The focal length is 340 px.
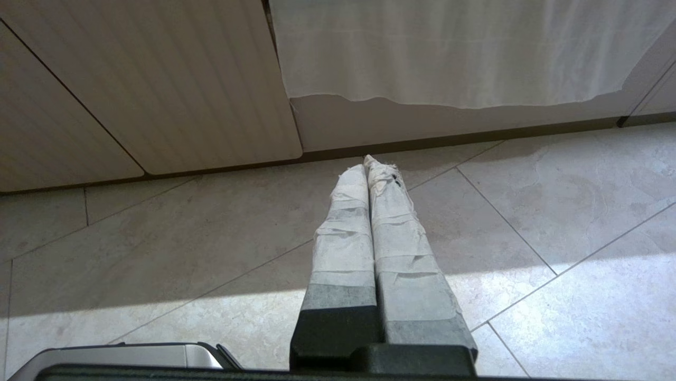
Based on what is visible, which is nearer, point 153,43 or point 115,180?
point 153,43

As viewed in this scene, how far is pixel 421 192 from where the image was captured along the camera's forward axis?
863 mm

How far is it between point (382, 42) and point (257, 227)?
51.4cm

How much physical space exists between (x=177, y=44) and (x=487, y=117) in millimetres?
711

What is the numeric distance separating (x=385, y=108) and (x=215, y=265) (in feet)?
1.784

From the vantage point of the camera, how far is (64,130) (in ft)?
2.473

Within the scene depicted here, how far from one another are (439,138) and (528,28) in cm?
33.7

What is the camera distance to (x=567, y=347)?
643mm

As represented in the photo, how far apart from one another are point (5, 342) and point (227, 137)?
66.4cm

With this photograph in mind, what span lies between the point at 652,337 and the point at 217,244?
0.933 metres

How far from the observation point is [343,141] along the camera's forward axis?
879mm

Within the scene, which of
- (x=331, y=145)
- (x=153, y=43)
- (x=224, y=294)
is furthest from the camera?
(x=331, y=145)

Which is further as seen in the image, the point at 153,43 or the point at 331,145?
the point at 331,145

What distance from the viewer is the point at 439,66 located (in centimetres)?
68.1

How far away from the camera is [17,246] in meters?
0.882

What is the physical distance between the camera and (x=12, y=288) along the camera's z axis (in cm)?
81.5

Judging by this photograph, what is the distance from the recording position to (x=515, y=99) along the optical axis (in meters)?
0.748

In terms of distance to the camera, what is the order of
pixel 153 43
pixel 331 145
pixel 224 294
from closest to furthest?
1. pixel 153 43
2. pixel 224 294
3. pixel 331 145

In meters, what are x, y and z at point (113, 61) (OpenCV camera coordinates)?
(-0.421, -0.243, 0.622)

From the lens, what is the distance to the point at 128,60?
0.622 meters

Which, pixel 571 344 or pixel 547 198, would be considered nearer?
pixel 571 344

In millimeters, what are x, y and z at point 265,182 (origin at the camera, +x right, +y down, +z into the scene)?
(-203, -27, 924)

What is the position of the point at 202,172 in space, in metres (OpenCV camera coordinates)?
(-0.394, -0.058, 0.966)
